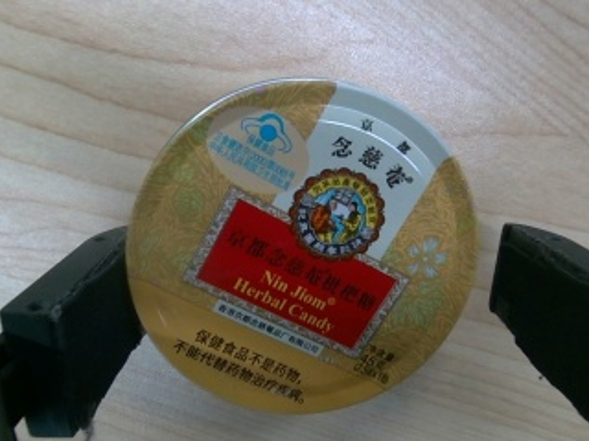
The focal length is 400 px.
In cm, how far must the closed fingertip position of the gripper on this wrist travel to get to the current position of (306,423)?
5.4

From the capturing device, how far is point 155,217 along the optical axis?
0.073 meters

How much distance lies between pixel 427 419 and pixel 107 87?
0.126m

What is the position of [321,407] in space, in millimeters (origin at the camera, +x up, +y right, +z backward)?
(-41, 6, -88)

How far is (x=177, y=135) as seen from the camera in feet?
0.227

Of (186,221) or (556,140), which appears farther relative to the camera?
(556,140)

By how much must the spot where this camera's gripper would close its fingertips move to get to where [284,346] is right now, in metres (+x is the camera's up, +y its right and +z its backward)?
(-0.020, -0.009, 0.030)

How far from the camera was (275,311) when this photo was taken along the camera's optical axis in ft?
0.264

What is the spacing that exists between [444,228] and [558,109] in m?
0.050

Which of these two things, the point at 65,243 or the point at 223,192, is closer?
the point at 223,192

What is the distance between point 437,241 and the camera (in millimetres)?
80

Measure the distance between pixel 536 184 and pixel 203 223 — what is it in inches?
3.35

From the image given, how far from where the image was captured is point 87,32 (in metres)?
0.084

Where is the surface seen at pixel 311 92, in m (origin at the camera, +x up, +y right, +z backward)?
(0.022, 0.003, -0.069)

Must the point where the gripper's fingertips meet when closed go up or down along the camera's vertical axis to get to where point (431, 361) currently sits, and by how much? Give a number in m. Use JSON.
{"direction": "down", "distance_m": 0.034}

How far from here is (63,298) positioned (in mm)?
60

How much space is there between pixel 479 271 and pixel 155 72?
0.096 m

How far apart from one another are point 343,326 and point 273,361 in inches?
0.64

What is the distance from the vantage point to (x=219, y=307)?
0.079m

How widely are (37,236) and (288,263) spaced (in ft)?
0.206

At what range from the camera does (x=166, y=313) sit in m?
0.078

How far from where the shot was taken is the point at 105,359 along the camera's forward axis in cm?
7.0

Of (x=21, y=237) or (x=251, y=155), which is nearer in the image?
(x=251, y=155)

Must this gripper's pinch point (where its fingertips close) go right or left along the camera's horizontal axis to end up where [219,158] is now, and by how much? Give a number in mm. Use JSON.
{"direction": "left", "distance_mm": 20}

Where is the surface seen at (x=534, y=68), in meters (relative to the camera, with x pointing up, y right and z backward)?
(0.036, 0.057, -0.095)
